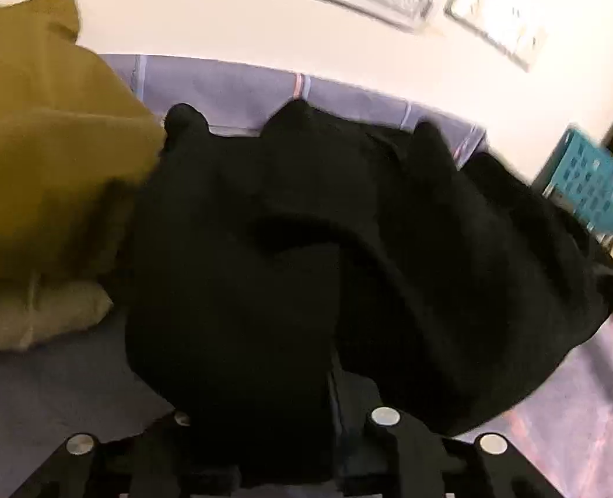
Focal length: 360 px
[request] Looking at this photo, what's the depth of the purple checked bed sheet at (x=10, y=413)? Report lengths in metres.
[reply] 0.096 metres.
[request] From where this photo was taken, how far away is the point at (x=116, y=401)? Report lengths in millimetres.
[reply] 124 millimetres.
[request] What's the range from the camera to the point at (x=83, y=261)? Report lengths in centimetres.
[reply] 12.3 centimetres.
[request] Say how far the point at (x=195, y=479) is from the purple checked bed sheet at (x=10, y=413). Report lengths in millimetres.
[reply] 105 millimetres.
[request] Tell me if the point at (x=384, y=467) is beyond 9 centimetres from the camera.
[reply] No.
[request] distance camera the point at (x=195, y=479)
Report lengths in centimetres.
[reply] 6.0 centimetres.
